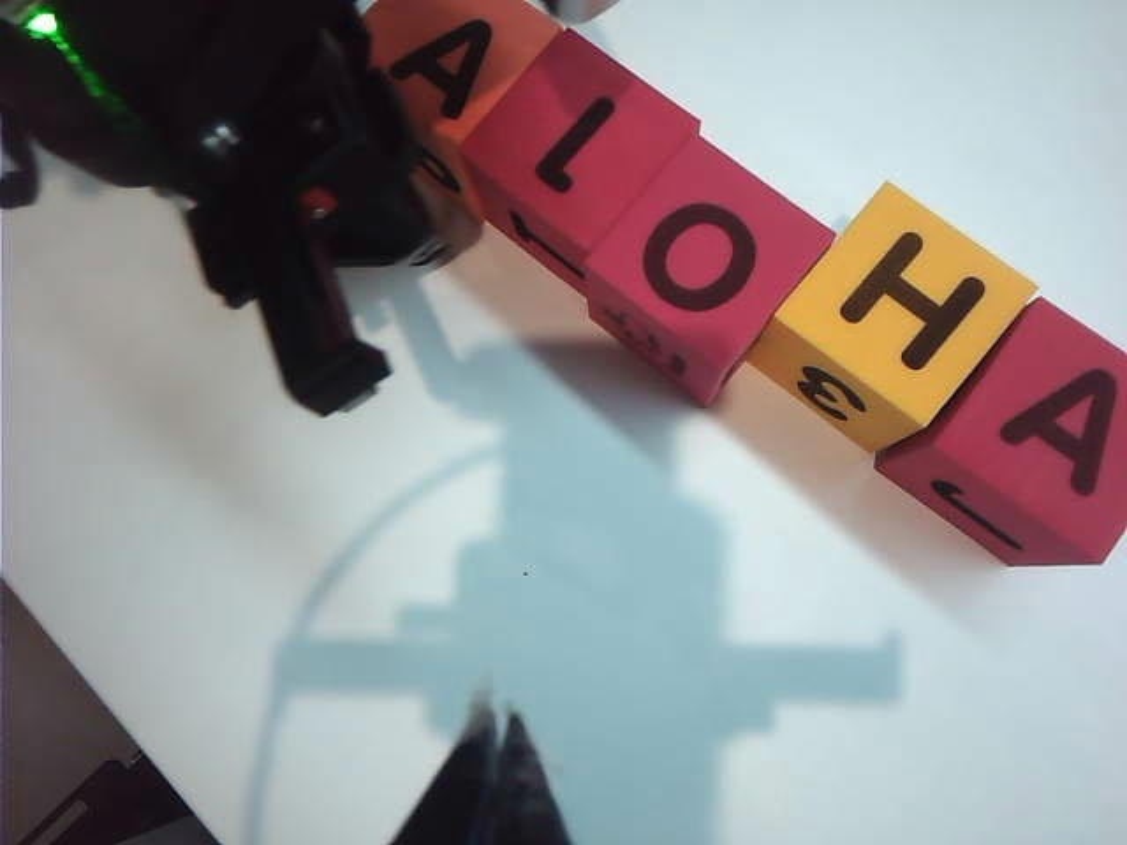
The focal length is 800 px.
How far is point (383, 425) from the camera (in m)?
0.272
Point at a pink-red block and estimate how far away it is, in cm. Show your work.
Position in the image: (710, 250)
Opposite edges: (636, 348), (761, 182)
Apparent span = √((761 - 636)² + (348 - 182)²) = 208 px
Physical span ≈ 6.2 cm
Distance from the camera = focal length × physical span / apparent span = 800 × 6.2 / 208 = 23.8 cm
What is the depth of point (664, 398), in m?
0.267
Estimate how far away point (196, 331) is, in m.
0.282
